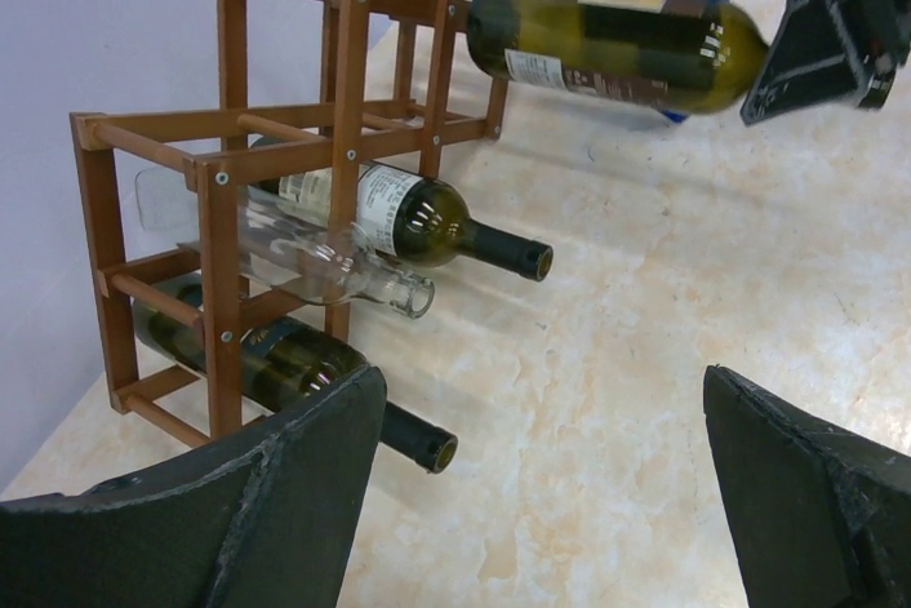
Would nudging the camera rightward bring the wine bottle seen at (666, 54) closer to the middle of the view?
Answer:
yes
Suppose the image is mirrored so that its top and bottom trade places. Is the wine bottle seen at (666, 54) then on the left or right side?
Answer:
right
